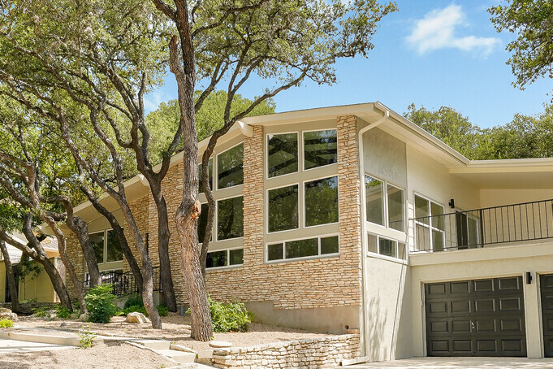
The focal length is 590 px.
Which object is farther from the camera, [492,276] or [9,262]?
[9,262]

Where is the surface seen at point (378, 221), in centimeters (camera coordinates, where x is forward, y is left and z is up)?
(1348, -226, -88)

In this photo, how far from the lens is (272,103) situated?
20967 mm

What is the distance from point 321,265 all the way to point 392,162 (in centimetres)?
306

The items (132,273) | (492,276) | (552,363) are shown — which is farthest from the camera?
(132,273)

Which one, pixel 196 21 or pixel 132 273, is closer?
pixel 196 21

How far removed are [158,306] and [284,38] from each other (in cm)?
759

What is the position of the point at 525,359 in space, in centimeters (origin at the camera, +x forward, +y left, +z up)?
(1267, -524, -375)

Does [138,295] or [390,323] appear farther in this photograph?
[138,295]

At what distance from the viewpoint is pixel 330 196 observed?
43.6 ft

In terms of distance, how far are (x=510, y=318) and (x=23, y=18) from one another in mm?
11915

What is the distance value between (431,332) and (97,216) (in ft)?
40.4

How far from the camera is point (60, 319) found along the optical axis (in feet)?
47.3

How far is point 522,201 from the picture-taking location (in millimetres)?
17395

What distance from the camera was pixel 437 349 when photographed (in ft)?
47.1

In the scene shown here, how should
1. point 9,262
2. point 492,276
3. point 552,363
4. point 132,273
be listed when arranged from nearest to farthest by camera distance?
point 552,363 < point 492,276 < point 132,273 < point 9,262

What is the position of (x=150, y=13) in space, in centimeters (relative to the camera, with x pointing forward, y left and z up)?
(1373, 295, 389)

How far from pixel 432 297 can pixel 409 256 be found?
3.77 ft

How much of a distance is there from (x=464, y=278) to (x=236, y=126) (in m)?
6.58

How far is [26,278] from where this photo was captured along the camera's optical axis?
2257 centimetres

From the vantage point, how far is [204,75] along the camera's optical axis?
1497 centimetres

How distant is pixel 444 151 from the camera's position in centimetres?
1534

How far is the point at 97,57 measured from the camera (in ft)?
44.5
